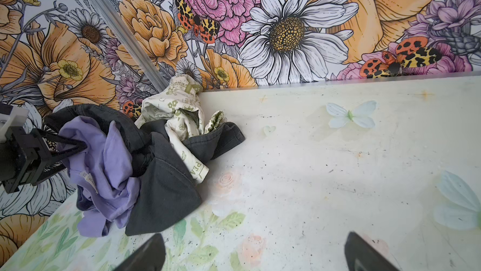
Would someone who claims the black garment located at (168, 198) lies left of the image centre be mistaken?
A. yes
B. no
-> B. no
If the arm reached for the image centre instead of the black garment located at (168, 198), which way would it be off from the black garment located at (168, 198), right or left?
A. left
B. right
-> B. right
